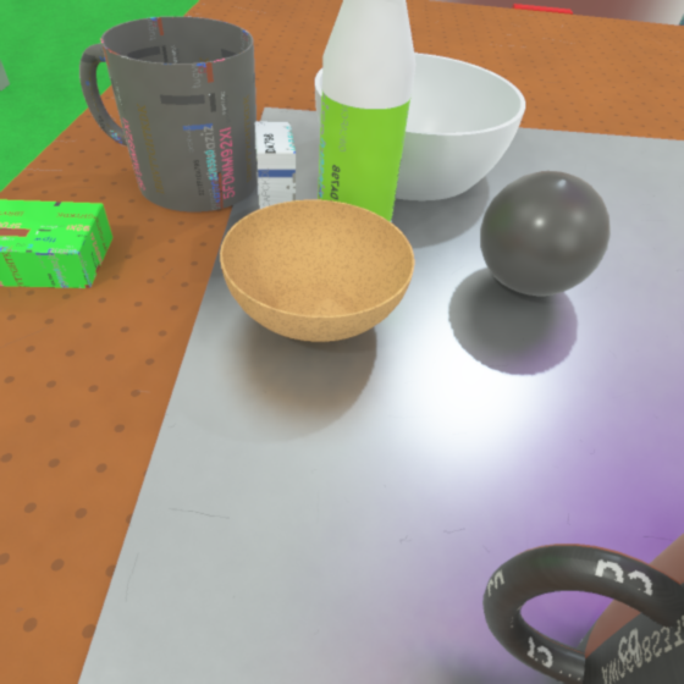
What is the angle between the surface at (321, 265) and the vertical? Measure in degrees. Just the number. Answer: 52
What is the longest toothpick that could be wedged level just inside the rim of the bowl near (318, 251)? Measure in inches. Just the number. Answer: 3.6
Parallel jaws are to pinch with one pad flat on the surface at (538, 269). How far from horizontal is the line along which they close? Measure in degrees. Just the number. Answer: 1
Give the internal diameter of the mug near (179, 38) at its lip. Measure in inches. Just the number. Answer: 3.2
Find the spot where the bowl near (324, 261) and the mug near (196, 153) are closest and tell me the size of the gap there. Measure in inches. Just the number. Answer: 2.6
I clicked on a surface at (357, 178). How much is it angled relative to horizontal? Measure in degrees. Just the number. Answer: 90
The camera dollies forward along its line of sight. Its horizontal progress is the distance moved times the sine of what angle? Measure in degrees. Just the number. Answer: 44
